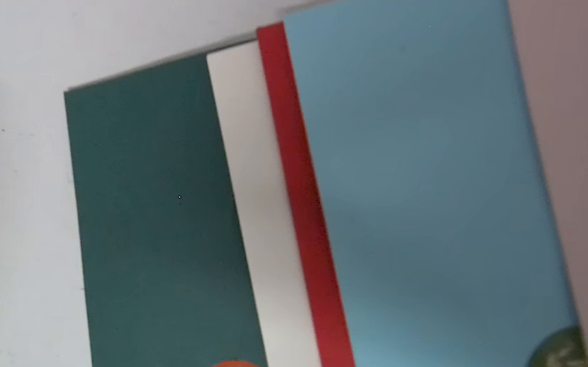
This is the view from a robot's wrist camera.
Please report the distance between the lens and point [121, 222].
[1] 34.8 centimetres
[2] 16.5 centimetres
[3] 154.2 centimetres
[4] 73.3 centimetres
2
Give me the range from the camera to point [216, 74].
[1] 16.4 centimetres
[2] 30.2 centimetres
1
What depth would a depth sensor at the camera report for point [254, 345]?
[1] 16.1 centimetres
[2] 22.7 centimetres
1
